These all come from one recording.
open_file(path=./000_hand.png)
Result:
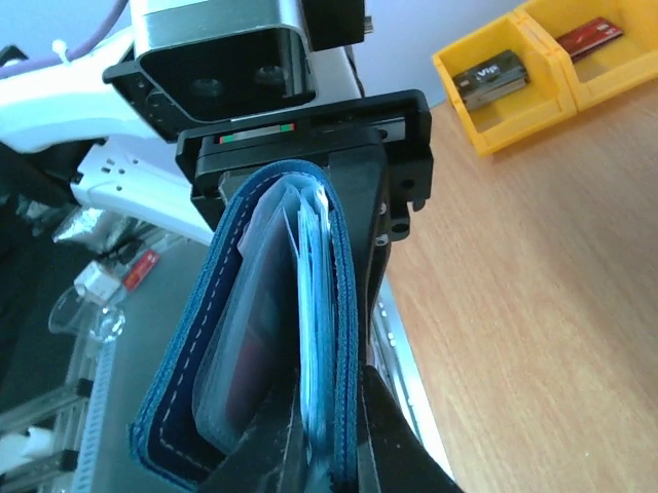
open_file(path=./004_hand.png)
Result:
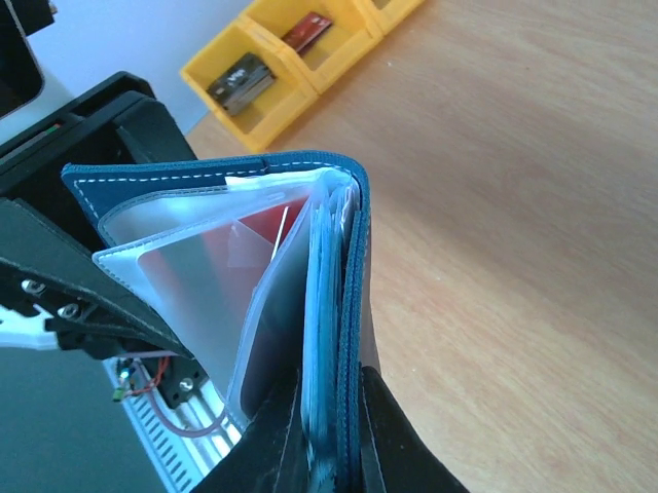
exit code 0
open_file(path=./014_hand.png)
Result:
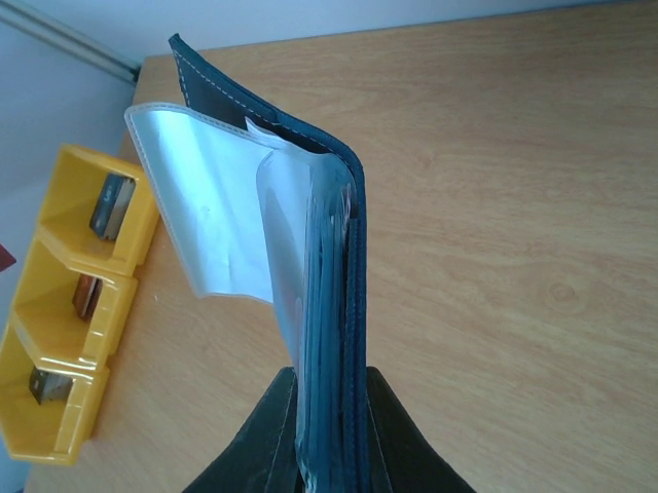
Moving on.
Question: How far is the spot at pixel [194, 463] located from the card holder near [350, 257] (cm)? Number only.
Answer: 40

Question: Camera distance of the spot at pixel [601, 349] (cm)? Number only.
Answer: 22

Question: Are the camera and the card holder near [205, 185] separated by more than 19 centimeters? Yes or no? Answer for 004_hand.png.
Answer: no

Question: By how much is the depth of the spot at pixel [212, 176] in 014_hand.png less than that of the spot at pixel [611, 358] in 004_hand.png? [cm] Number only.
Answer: 22

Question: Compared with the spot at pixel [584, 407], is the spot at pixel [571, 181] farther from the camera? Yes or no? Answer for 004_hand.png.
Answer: yes

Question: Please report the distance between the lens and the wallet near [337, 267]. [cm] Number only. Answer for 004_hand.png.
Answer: 8

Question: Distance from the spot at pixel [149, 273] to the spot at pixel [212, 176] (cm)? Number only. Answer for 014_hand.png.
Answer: 40

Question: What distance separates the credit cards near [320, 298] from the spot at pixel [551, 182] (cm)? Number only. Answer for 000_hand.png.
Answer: 48

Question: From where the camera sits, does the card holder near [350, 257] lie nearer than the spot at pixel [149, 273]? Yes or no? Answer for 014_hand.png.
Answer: yes

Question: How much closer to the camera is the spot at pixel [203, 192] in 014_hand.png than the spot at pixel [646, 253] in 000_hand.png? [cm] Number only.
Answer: 25

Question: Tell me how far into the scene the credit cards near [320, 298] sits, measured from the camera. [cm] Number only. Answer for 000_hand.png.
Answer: 8

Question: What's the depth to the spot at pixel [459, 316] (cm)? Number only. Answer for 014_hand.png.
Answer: 27

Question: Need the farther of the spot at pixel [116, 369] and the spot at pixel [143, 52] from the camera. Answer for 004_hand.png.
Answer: spot at pixel [143, 52]

